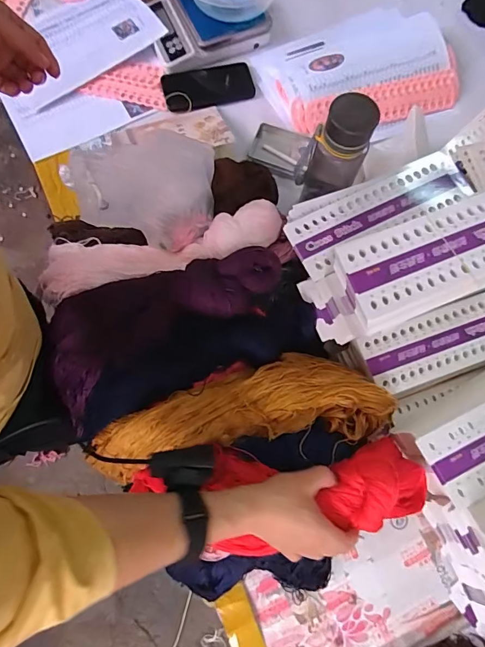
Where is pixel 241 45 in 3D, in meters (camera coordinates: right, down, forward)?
(-0.003, -0.517, 0.745)

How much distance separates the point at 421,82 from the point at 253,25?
0.32 metres

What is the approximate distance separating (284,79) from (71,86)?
38.9cm

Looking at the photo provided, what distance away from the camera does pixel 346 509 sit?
41.6cm

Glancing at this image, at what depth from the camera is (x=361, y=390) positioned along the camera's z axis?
49.4 cm

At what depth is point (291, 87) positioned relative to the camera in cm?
69.1

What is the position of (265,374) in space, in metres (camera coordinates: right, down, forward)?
(0.029, 0.064, 0.502)

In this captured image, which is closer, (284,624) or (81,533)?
(81,533)

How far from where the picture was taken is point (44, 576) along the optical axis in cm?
27.4

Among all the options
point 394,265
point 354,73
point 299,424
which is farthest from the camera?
point 354,73

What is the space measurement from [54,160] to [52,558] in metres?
0.63

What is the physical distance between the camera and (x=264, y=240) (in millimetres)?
544

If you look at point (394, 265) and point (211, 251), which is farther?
point (211, 251)

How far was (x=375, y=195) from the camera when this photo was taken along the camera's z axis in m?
0.54

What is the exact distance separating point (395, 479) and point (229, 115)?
0.65 metres

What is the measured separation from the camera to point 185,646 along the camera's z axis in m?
1.12

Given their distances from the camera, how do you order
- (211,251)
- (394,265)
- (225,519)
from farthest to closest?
(211,251) > (394,265) > (225,519)

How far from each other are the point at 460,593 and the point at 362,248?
1.624 feet

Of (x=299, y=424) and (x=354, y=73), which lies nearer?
(x=299, y=424)

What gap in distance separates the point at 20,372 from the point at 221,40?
2.192 feet

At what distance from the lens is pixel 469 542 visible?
46.1cm

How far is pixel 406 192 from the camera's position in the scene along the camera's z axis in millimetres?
542

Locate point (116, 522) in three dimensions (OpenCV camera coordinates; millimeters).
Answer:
(-110, 174, 340)
